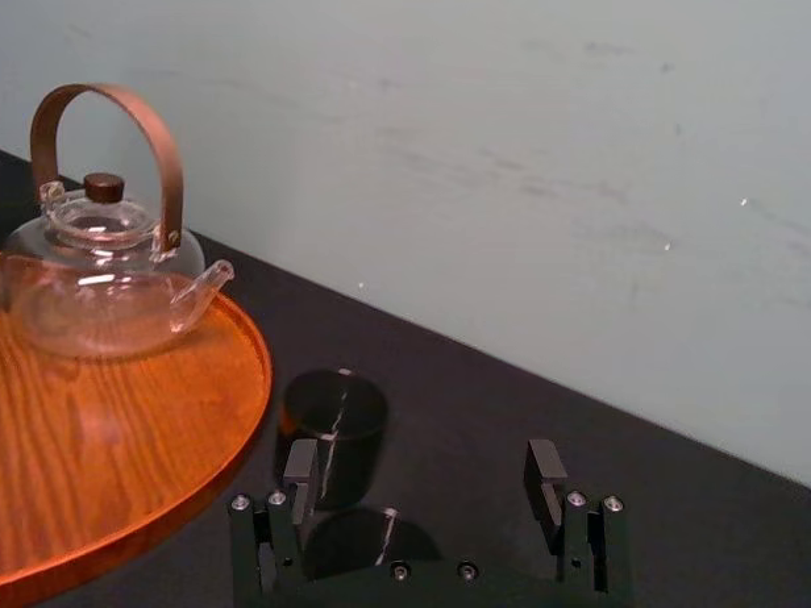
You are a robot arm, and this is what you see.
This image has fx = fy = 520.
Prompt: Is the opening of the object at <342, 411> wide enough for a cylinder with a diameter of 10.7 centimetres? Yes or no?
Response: No.

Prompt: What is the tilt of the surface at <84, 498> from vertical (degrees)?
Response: 89

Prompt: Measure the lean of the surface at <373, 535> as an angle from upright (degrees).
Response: 25

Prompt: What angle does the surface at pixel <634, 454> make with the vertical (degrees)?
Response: 90

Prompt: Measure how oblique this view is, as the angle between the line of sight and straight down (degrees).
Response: 63

